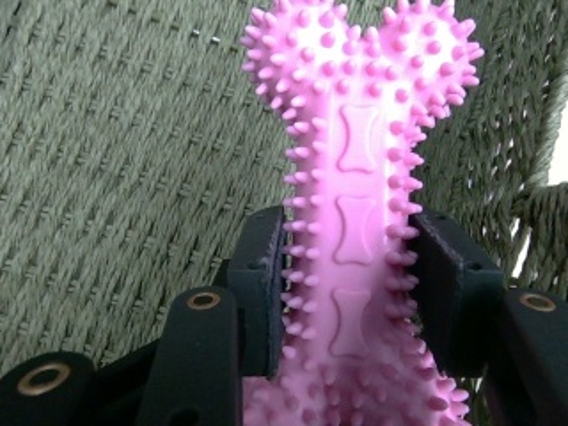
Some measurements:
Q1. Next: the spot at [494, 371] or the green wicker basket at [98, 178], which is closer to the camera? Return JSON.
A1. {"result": "spot at [494, 371]"}

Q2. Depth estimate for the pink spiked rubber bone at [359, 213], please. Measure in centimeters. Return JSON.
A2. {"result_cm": 8.6}

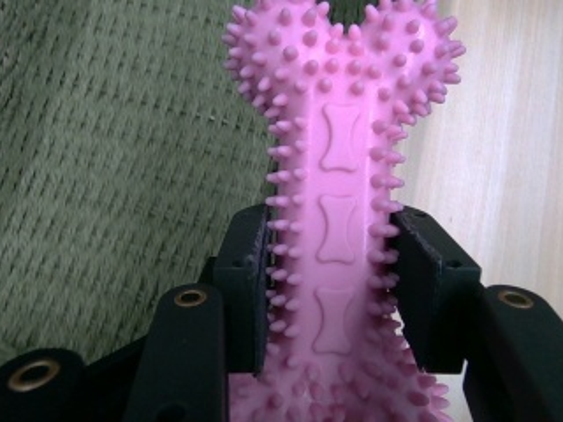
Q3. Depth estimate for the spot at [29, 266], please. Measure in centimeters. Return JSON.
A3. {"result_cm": 26.5}

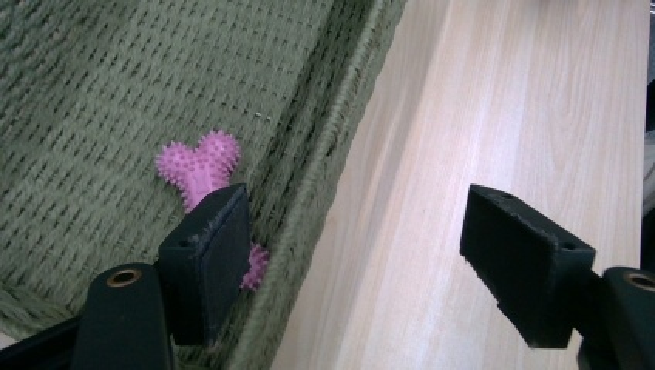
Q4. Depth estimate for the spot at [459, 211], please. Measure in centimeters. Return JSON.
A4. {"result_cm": 26.4}

